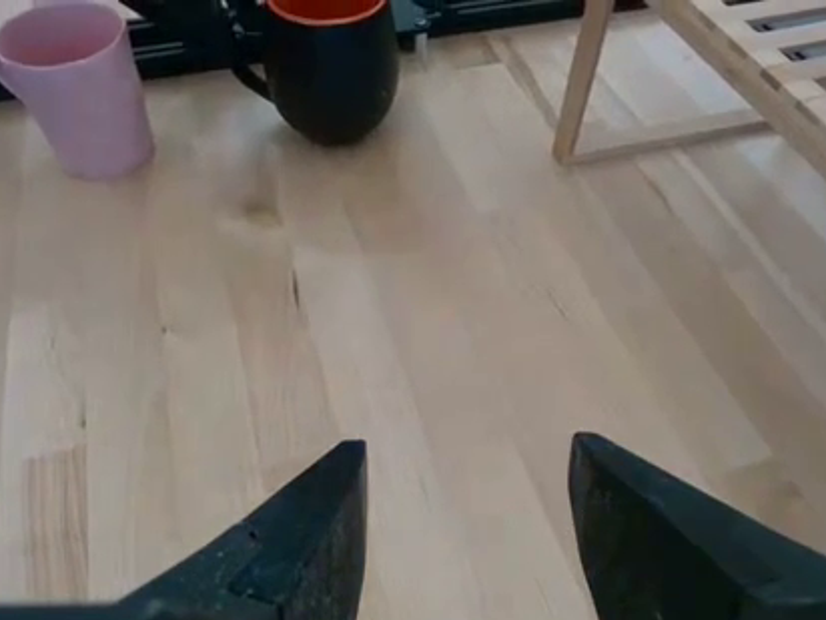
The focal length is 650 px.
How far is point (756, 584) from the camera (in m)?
0.061
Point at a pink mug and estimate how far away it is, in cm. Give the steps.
Location: (83, 69)
Edges: (25, 105), (138, 76)
Span in pixels = sqrt((138 - 25)^2 + (105 - 76)^2) = 117 px
True span ≈ 7.9 cm
Depth = focal length * true span / span in pixels = 650 * 7.9 / 117 = 43.9 cm
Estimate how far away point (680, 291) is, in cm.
44.4
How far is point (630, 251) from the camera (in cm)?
46.5
